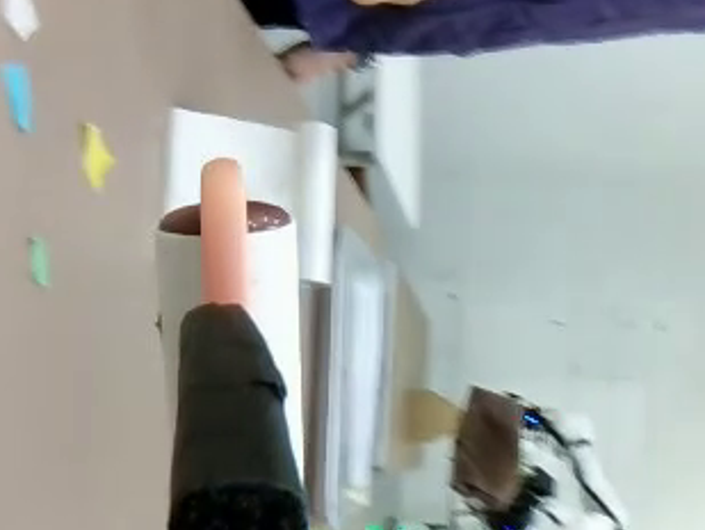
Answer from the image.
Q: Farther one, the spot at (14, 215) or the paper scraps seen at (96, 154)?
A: the paper scraps seen at (96, 154)
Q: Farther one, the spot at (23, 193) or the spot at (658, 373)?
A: the spot at (658, 373)
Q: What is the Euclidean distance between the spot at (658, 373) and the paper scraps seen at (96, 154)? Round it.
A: around 387 cm
